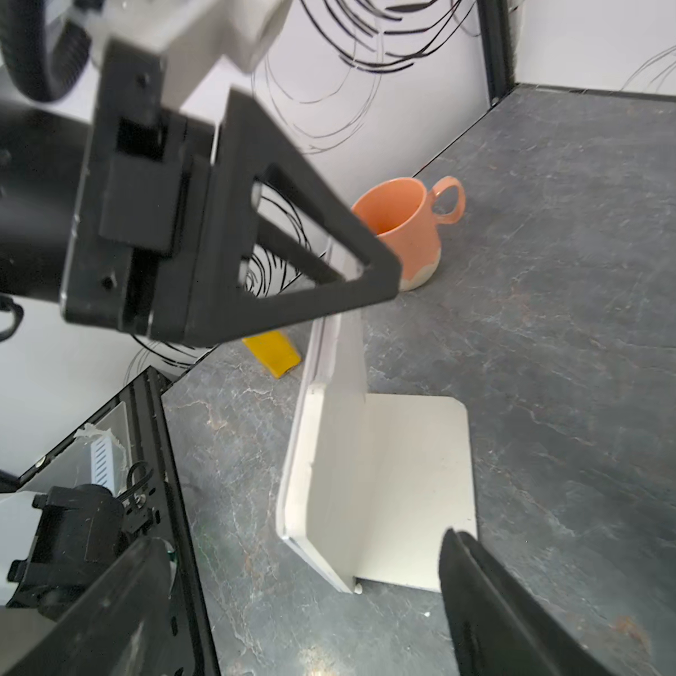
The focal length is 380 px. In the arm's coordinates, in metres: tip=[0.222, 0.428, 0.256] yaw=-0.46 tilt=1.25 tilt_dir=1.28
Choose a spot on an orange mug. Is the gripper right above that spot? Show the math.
Orange mug: pixel (394, 207)
Spot straight below the gripper: (471, 655)
Error right in the picture ≈ 0.034 m (measured in the arm's xy plane; from this camera angle, the point appears left of the landing spot)
Error up in the picture ≈ 0.384 m
Picture right, in the arm's axes = (cos(yaw), sin(yaw)) = (cos(-0.46), sin(-0.46)) = (0.896, -0.444)
Picture up, in the arm's axes = (-sin(yaw), cos(yaw)) = (0.444, 0.896)
Move = error right * picture right + error up * picture up = 0.034 * (0.896, -0.444) + 0.384 * (0.444, 0.896) = (0.201, 0.329) m
Goal = tip + move = (0.222, 0.428) + (0.201, 0.329) = (0.423, 0.757) m
Length of the move = sqrt(0.201^2 + 0.329^2) = 0.386 m
Lined up (within 0.02 m)? 0.386 >= 0.02, so no
